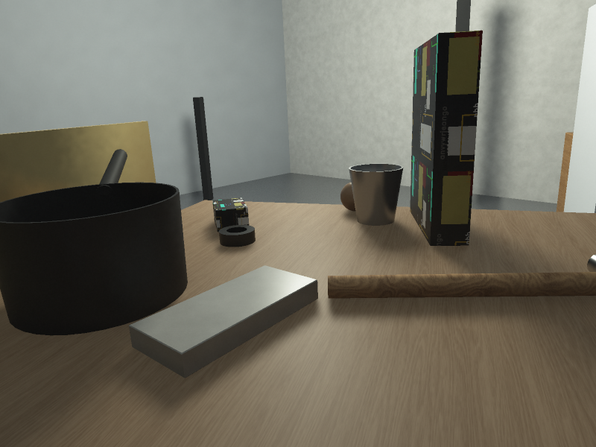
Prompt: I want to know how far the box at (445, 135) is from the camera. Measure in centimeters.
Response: 58.7 centimetres

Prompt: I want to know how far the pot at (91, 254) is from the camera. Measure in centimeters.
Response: 41.2 centimetres

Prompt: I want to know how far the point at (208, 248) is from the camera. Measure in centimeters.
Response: 66.6 centimetres

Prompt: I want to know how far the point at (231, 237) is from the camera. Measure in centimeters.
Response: 66.3 centimetres

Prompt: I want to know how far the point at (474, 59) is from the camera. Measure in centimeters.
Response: 55.8 centimetres

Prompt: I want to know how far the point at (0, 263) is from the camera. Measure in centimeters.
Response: 42.3 centimetres

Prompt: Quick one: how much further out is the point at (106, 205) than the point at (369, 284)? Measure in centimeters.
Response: 12.5 centimetres

